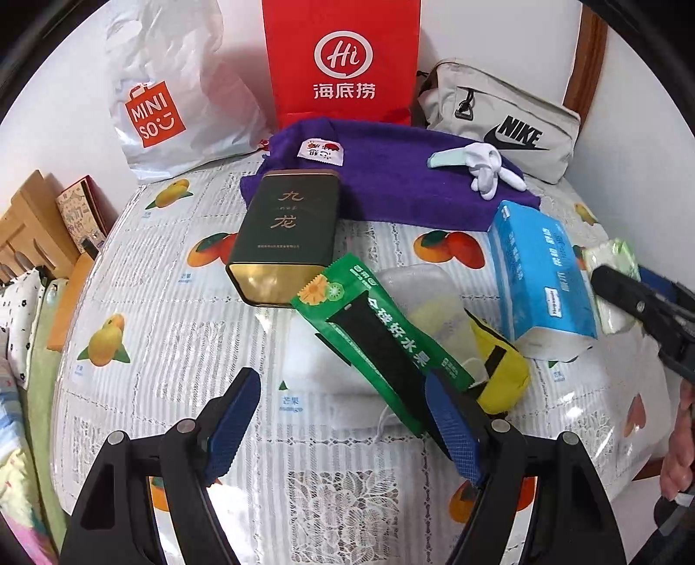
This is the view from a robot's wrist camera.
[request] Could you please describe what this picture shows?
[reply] A black gripper reaches over a table with a fruit-patterned cover, which holds shopping bags, a purple cloth, a dark tin, a blue and white package, a green packet and a few other items.
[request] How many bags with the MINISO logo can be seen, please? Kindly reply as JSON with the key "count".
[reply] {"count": 1}
[request] Report the depth value at the dark green tin located at (287, 235). Roughly is fine.
[reply] The dark green tin located at (287, 235) sits about 19 centimeters away.
[request] How much further away from here is the knotted white sock located at (487, 170) than the fruit-print tablecloth located at (165, 348)? Roughly is fine.
[reply] Roughly 7 centimeters farther from the camera.
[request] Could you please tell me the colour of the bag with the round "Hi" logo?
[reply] The bag with the round "Hi" logo is red.
